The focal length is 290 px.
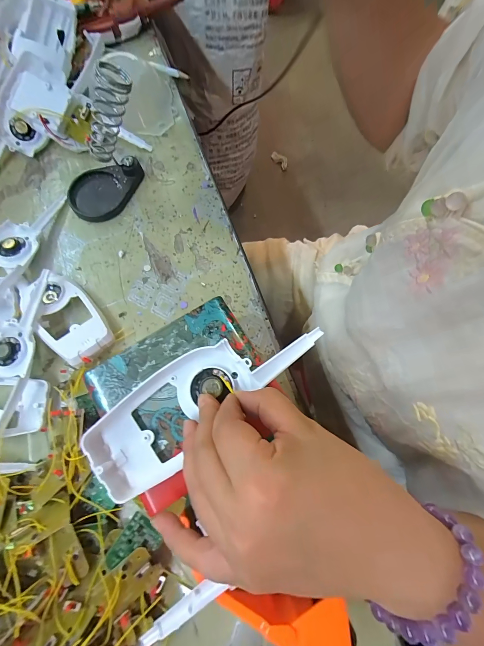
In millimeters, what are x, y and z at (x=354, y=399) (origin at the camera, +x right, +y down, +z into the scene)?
(111, 76, 287)

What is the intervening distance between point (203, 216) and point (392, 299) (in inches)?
9.10

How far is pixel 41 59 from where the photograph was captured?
355 millimetres

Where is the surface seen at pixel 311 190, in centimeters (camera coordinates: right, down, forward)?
(27.6, -52.5, 114.7)

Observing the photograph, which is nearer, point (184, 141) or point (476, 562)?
point (476, 562)

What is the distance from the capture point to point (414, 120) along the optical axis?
0.911ft

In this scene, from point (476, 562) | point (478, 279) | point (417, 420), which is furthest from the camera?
point (417, 420)

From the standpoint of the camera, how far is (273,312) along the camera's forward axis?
0.466 meters

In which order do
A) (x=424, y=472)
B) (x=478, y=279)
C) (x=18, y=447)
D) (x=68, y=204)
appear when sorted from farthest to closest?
(x=68, y=204) → (x=18, y=447) → (x=424, y=472) → (x=478, y=279)

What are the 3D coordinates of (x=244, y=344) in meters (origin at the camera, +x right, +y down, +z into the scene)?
(0.002, 0.016, 0.215)

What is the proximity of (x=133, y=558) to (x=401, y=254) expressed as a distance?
317 millimetres

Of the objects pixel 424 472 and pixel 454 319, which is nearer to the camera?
pixel 454 319

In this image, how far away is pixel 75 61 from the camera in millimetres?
383

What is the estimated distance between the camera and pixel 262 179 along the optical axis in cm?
113.6

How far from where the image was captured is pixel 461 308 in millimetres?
177

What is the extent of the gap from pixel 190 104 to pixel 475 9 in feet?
2.184

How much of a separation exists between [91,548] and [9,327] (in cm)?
21.6

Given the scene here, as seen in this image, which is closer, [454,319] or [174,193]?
[454,319]

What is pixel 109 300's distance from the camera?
32.0 centimetres

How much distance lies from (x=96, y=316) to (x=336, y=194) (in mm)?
1108

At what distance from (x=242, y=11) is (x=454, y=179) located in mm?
703

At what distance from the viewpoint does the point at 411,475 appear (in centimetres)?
27.2

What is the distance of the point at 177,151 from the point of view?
0.366 meters
